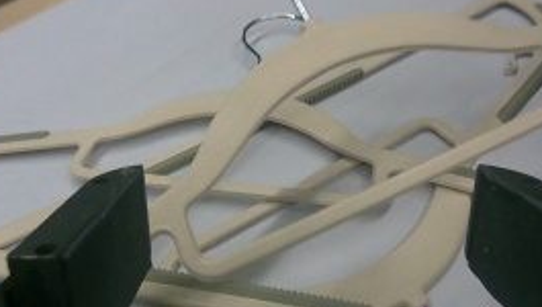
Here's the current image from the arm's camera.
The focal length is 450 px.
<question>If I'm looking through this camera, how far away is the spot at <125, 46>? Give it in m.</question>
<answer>~0.313 metres</answer>
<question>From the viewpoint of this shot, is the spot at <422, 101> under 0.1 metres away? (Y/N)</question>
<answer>N</answer>
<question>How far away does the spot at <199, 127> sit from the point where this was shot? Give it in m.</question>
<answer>~0.246 metres</answer>
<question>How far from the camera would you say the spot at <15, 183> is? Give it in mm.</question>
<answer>~228 millimetres</answer>
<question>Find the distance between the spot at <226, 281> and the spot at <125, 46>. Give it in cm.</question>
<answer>~20.3 centimetres</answer>
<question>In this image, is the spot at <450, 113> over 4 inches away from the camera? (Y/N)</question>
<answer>Y</answer>
